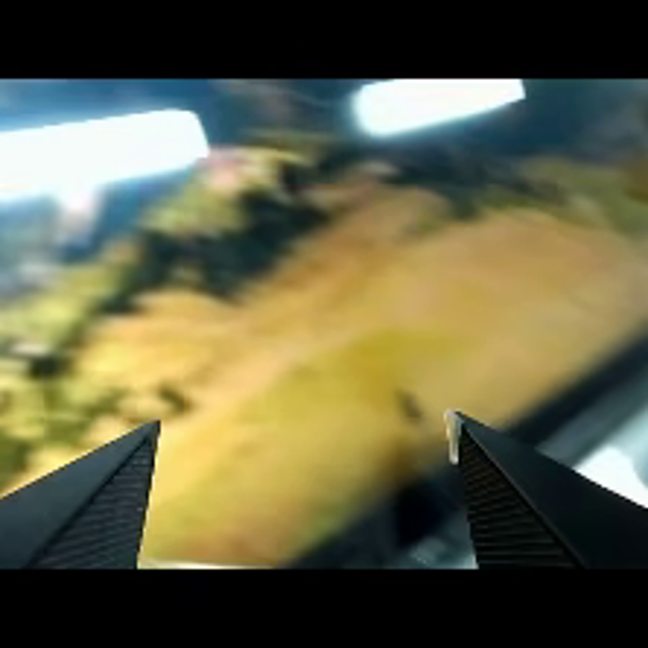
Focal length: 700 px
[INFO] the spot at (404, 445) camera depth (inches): 20
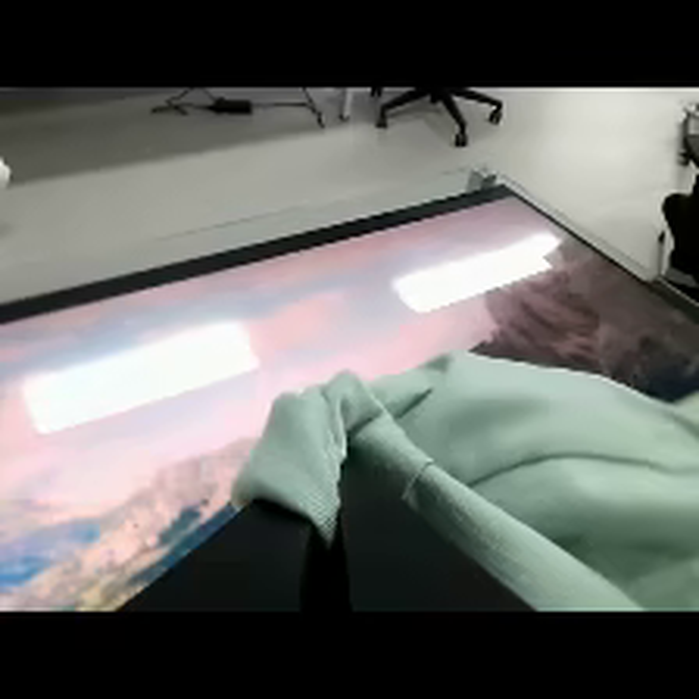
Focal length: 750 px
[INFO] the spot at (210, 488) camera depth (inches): 33
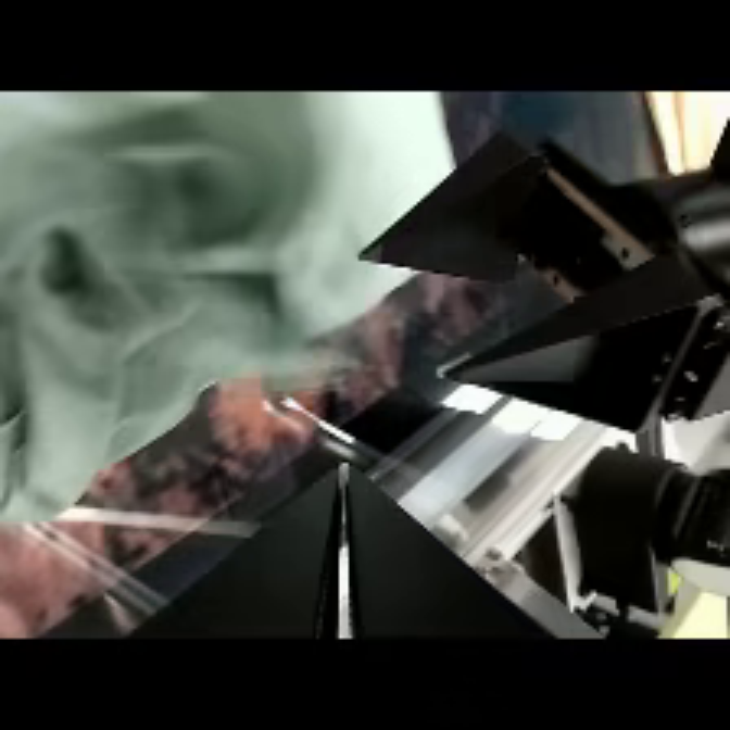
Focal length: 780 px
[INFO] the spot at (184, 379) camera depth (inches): 16
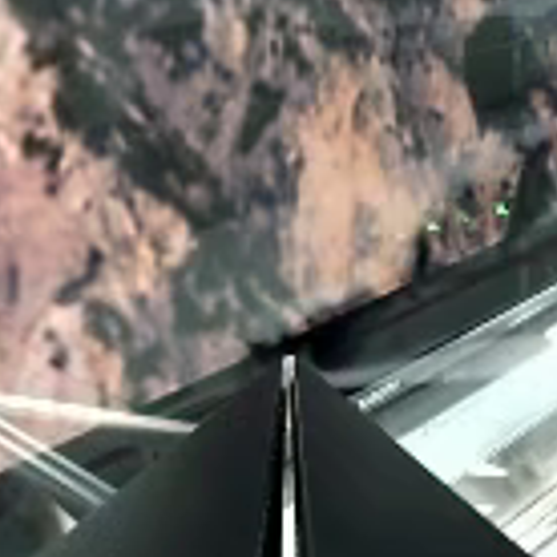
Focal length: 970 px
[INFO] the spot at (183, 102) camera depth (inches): 14
